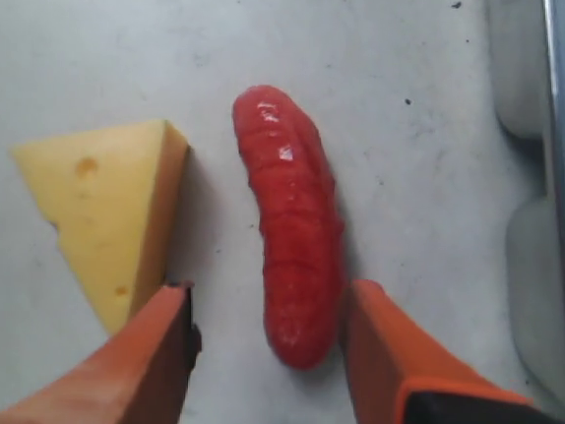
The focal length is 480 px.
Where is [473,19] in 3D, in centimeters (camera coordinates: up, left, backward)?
(7.4, -7.3, -18.6)

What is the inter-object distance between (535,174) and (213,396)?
0.473 ft

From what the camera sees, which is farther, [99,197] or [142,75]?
[142,75]

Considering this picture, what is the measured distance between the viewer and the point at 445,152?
0.602 ft

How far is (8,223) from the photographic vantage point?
0.616 ft

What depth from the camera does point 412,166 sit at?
0.603 ft

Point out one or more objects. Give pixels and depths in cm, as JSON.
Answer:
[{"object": "sausage", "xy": [288, 238], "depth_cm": 15.4}, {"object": "table", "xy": [78, 50], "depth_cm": 19.1}]

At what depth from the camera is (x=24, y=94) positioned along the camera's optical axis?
0.19m

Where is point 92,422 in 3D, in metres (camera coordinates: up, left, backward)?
(-0.027, 0.024, -0.064)

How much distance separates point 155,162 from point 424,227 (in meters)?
0.10

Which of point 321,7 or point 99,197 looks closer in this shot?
point 99,197

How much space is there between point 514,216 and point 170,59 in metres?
0.14

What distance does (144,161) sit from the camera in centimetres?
15.1

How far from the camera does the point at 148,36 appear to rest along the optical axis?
0.19 meters

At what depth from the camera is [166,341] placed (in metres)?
0.09

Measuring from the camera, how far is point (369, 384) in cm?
8.7

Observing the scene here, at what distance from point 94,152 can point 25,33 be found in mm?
81

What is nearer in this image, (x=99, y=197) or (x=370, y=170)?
(x=99, y=197)
